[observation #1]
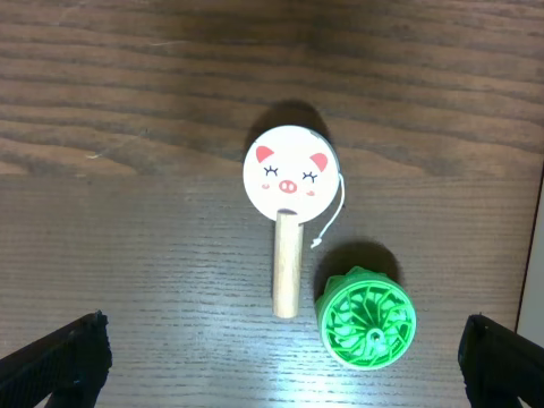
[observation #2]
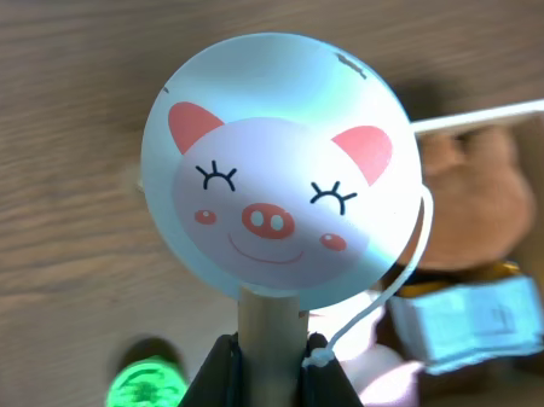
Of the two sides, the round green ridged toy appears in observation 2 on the left.
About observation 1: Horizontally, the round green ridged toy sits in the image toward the right.
